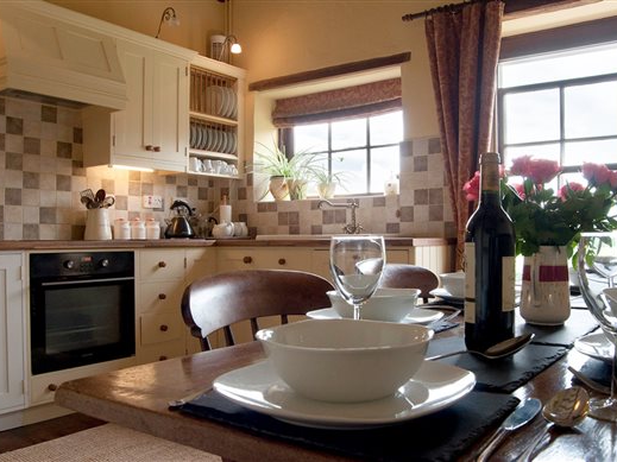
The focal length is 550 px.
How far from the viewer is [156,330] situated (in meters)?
3.58

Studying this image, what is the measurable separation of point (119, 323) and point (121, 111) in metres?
1.39

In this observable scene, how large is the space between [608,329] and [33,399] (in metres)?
2.97

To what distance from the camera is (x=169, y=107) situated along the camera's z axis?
399 cm

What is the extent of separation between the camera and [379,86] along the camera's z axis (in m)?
4.16

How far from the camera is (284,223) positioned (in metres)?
4.42

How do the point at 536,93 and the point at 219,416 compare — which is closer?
the point at 219,416

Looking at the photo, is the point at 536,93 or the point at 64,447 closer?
the point at 64,447

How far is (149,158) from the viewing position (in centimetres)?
385

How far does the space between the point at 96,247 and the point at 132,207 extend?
89cm

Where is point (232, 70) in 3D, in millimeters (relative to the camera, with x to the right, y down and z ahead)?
(-632, -1336, 4605)

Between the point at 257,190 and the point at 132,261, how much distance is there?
1501 mm

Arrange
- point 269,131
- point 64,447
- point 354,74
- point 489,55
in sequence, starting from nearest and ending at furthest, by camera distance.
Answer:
point 64,447, point 489,55, point 354,74, point 269,131

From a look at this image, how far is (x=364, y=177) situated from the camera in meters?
4.35

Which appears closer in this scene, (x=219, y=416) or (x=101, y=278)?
(x=219, y=416)

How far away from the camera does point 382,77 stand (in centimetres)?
413

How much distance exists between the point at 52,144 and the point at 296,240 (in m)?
1.73

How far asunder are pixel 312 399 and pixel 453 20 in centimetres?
335

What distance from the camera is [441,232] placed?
3.61m

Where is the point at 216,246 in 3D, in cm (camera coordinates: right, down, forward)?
(-65, 11, 394)

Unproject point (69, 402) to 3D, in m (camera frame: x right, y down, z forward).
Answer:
(-0.28, 0.20, 0.66)

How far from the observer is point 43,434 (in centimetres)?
277

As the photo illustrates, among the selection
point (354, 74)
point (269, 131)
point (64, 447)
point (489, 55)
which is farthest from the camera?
point (269, 131)
